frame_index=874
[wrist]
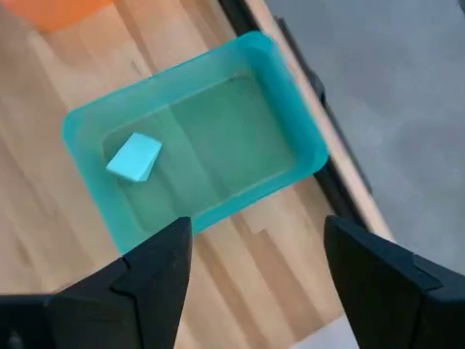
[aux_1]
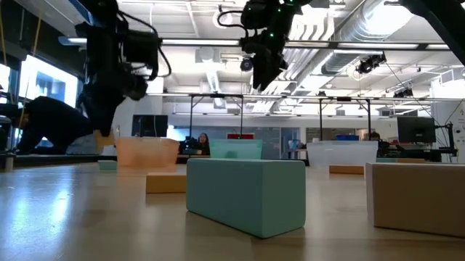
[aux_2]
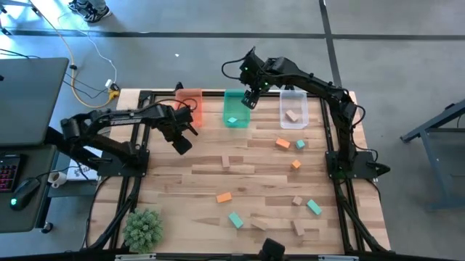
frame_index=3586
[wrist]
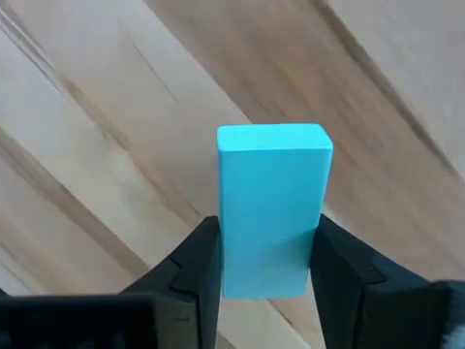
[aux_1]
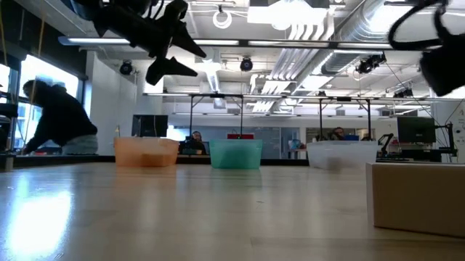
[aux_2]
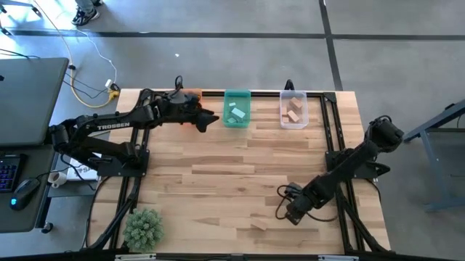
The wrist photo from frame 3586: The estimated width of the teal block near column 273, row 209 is 0.03 m.
